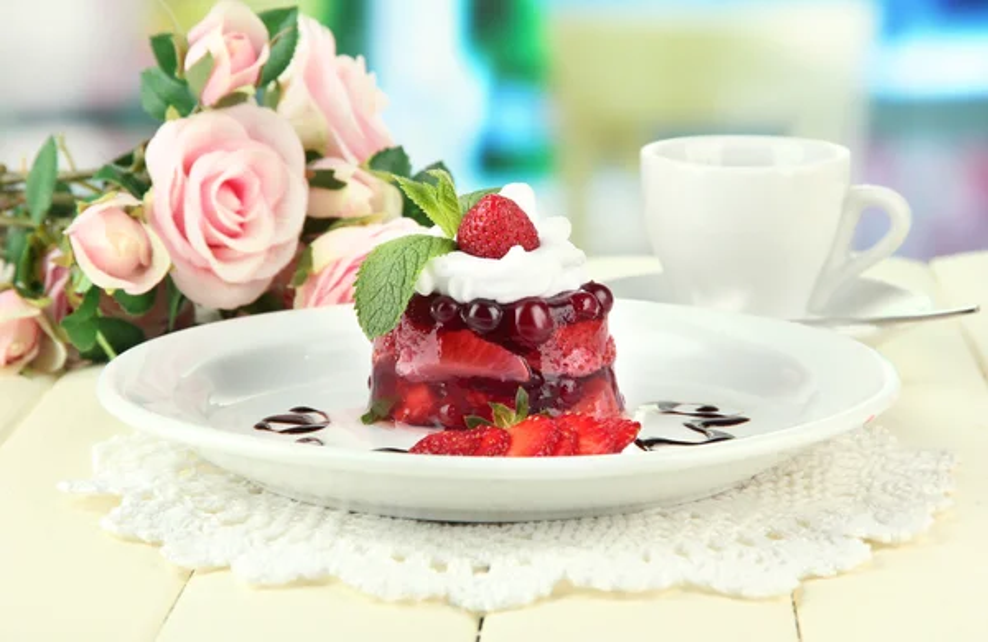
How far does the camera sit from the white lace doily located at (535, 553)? Looks like 57.5 cm.
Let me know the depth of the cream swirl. It's about 66.1 cm away.
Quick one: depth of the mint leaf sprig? I'd say 66.2 cm.
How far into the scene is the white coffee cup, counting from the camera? About 79.8 cm from the camera.
